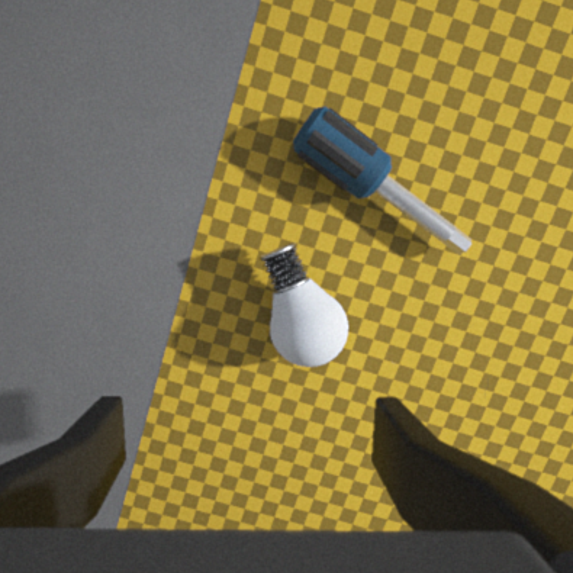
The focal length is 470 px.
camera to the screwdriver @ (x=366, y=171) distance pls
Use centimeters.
19.8 cm.
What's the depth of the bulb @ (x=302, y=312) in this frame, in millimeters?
The bulb @ (x=302, y=312) sits about 194 mm away.
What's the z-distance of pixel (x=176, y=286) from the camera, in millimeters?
The camera is 219 mm from pixel (x=176, y=286).
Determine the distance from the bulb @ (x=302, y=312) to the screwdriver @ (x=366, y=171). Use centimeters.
Looks like 6.2 cm.
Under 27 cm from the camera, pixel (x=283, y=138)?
Yes
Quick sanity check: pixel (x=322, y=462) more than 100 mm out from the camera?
Yes
